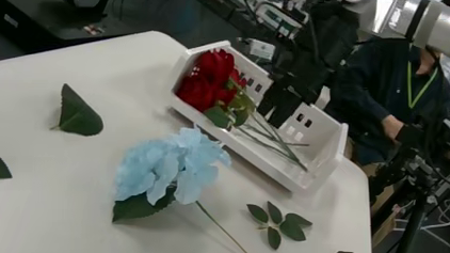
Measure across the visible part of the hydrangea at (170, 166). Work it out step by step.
Actual size ≈ 15.4 cm
Endpoints: (118, 169), (229, 163)
Size in pixels = √((229 − 118)² + (169 − 163)²) = 111 px
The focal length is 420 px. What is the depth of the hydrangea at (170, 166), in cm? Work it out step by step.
Depth = focal length × actual size / size in pixels = 420 × 15.4 / 111 = 58.3 cm
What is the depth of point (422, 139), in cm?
115.3
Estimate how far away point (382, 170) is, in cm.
120.6
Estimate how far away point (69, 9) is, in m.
2.418
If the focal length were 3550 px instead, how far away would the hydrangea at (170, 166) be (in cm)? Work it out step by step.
Depth = focal length × actual size / size in pixels = 3550 × 15.4 / 111 = 492.5 cm
